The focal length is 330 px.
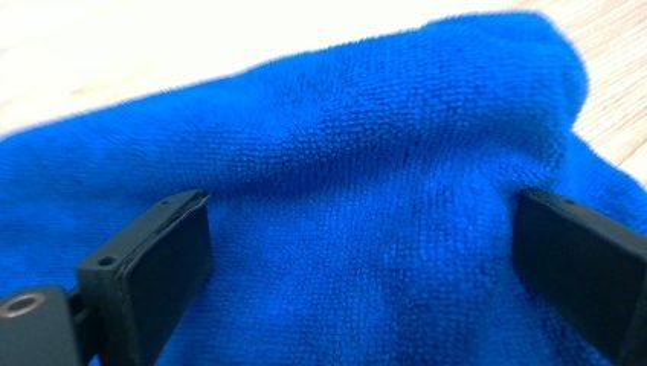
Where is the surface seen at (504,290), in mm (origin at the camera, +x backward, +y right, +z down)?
(-90, 49, 29)

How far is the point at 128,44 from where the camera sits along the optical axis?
155 mm

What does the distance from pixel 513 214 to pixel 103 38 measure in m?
0.188

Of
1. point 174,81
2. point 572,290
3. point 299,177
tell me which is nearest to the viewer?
point 572,290

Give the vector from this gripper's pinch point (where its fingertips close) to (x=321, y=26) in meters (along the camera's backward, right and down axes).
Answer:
(-0.045, -0.011, -0.083)

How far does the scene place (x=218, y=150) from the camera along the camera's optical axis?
93mm

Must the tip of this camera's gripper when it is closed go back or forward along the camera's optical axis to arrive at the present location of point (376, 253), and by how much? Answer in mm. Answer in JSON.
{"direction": "back", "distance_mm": 22}

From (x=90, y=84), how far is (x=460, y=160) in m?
0.155

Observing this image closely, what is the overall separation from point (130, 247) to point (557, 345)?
10.7cm

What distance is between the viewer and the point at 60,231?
0.325ft

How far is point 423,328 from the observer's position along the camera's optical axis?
0.269 feet

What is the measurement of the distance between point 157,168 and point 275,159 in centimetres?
3.4

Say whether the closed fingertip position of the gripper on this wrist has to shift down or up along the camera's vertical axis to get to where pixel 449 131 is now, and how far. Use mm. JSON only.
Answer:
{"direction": "up", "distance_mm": 21}

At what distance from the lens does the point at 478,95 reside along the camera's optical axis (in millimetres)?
86

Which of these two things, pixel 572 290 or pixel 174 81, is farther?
pixel 174 81

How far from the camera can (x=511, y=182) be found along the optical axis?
91 mm

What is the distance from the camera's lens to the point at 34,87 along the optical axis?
14.5 centimetres

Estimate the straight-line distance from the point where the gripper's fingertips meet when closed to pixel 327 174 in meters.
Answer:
0.022

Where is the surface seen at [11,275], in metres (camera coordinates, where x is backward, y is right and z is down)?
(-0.097, -0.092, 0.027)

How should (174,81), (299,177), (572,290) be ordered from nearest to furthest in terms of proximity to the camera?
(572,290)
(299,177)
(174,81)

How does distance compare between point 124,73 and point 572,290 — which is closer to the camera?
point 572,290

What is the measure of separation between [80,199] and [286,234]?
64 millimetres

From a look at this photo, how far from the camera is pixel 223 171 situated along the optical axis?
9.4 centimetres

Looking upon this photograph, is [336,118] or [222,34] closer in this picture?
[336,118]

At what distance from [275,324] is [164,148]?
0.058m

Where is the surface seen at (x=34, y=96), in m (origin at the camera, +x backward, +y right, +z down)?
(-0.142, -0.126, -0.037)

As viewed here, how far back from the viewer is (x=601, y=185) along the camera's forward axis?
10.4cm
